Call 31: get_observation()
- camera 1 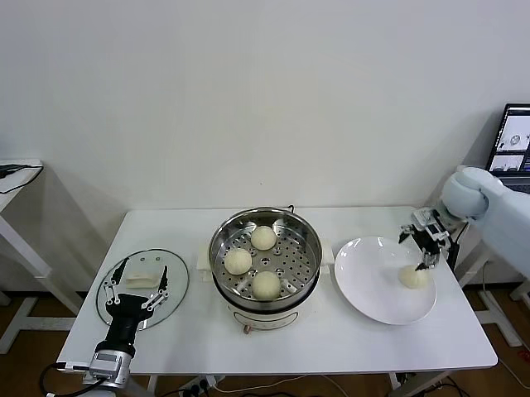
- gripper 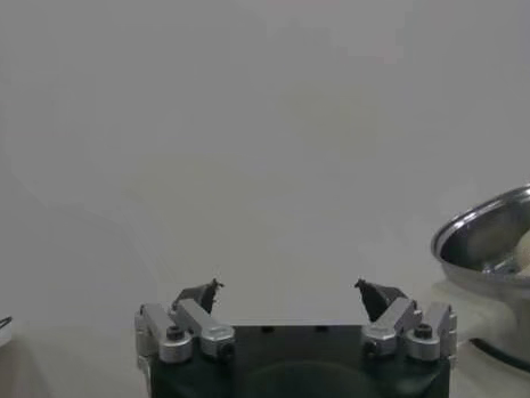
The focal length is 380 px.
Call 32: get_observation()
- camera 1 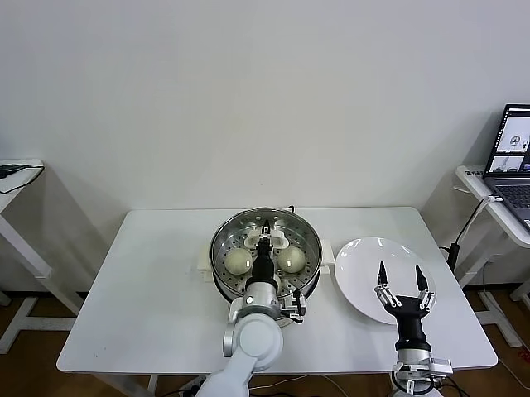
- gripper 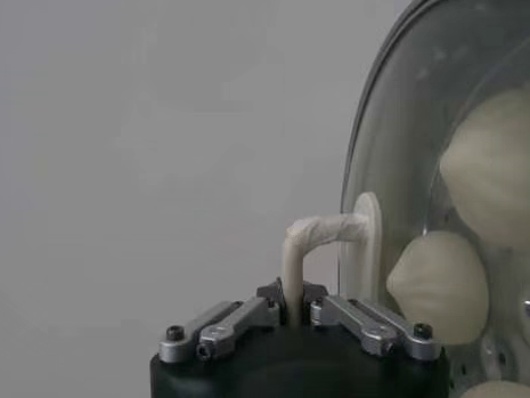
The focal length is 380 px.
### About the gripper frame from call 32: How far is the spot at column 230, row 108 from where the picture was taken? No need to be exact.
48 centimetres.

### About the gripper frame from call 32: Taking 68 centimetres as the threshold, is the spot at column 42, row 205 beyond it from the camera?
No.

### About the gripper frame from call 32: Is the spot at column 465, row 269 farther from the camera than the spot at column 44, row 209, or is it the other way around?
The spot at column 44, row 209.

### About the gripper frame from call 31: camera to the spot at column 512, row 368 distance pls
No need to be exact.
27 centimetres.

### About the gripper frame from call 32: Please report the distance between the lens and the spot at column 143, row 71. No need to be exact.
47 centimetres.

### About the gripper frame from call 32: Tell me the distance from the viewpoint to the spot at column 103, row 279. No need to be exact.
47 centimetres.

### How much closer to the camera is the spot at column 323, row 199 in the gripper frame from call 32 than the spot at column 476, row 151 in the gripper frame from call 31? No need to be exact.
11 centimetres.

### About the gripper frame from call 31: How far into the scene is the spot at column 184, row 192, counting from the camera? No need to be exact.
62 centimetres.

